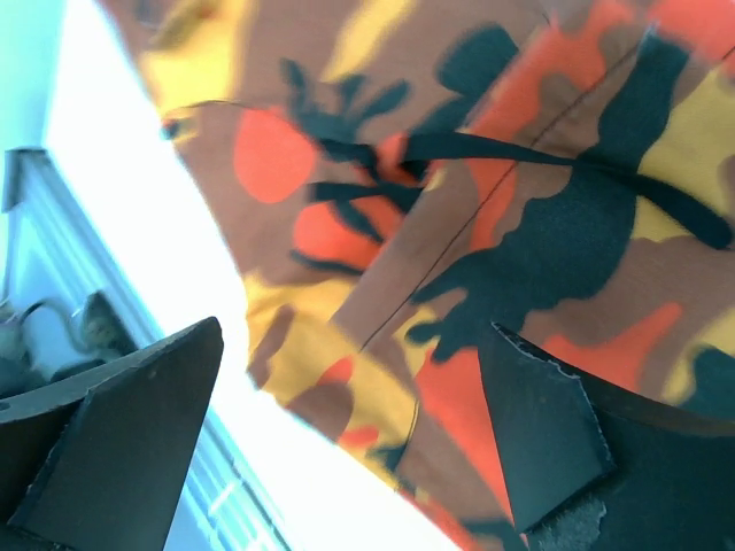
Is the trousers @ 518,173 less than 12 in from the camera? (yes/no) Yes
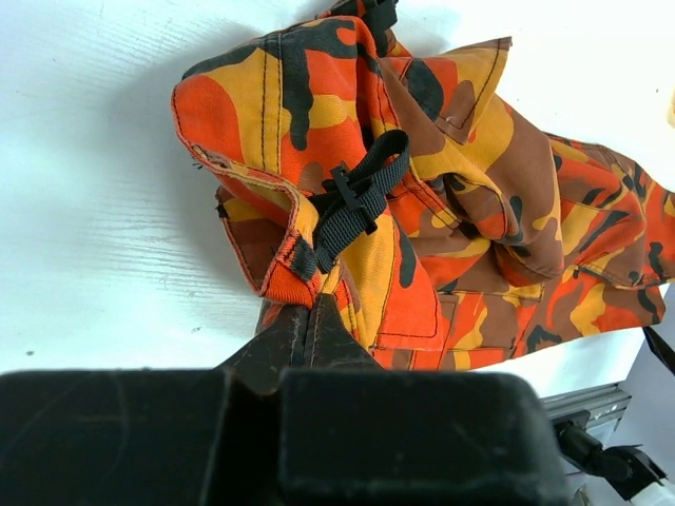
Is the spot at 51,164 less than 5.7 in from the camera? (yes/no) No
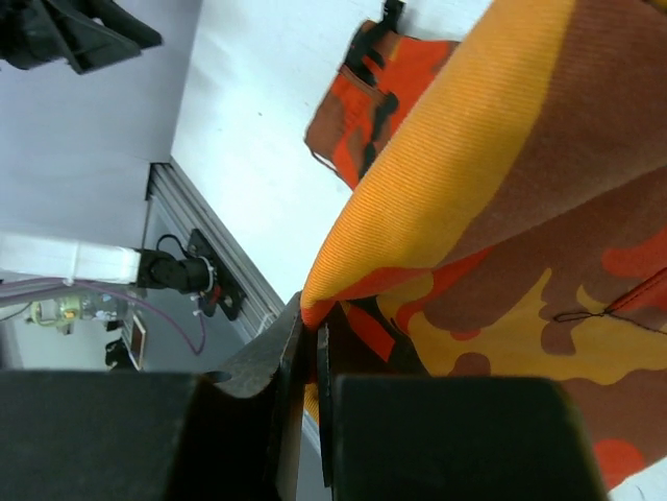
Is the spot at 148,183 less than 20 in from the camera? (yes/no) No
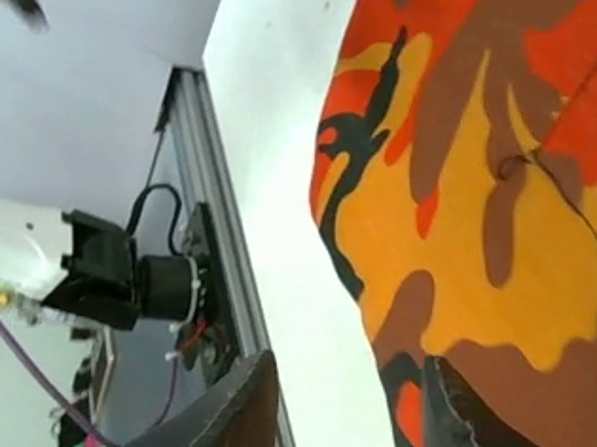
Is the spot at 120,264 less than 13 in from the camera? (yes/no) No
